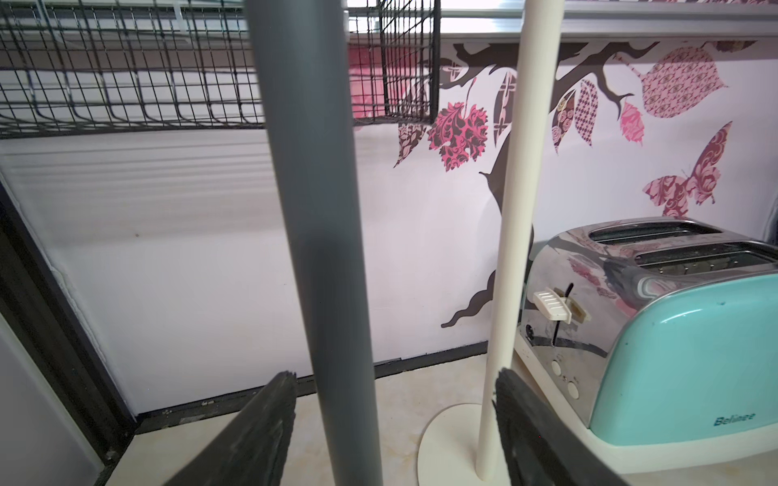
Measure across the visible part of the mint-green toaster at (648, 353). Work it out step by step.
True size: about 23.4 cm
Edge pixels: (648, 219), (648, 444)
Size in pixels = 444 - 219 = 225 px
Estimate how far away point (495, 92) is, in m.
0.344
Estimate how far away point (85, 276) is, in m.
0.291
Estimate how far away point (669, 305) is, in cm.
22.4
